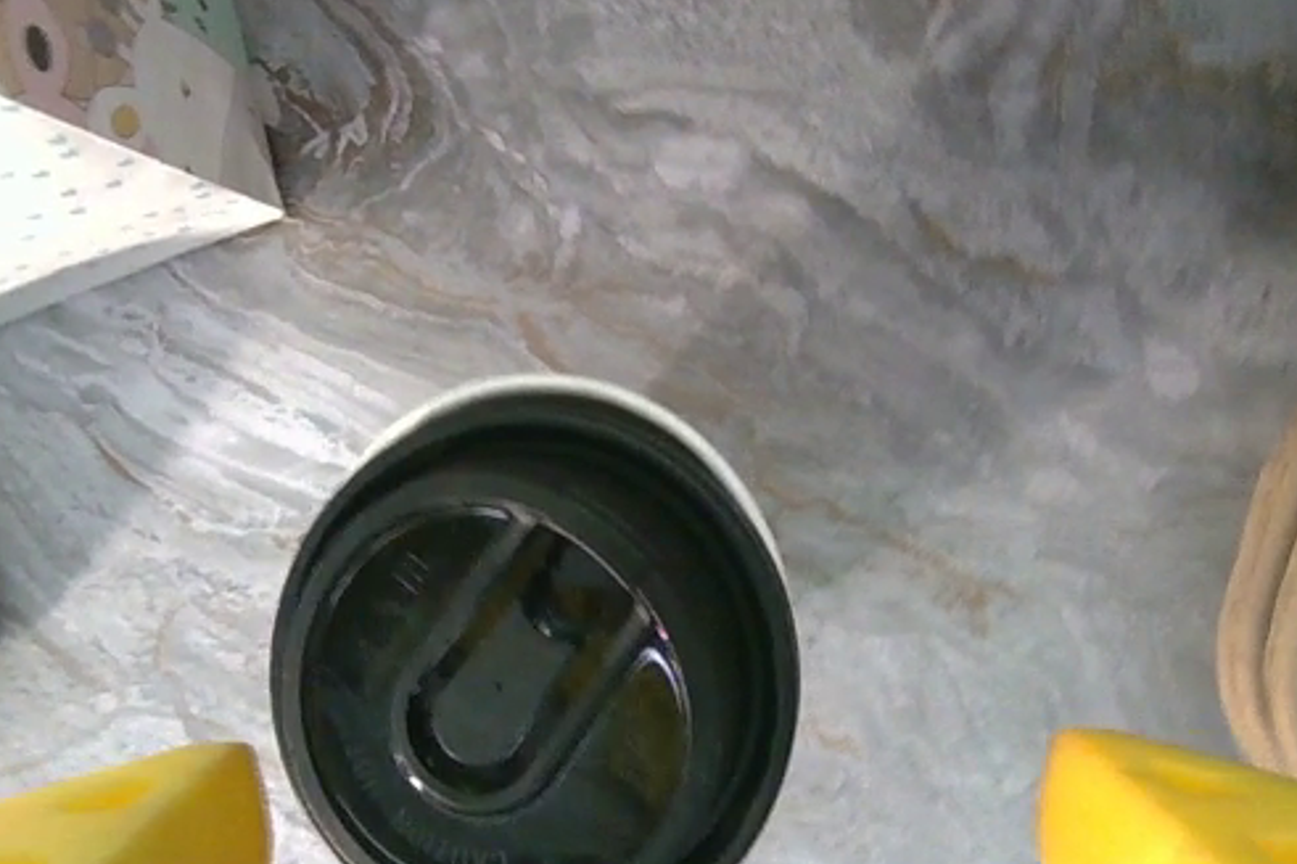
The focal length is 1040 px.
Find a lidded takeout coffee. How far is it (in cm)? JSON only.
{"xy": [537, 675], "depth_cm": 15.3}
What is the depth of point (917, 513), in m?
0.25
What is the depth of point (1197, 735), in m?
0.24
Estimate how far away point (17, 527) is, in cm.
30.5
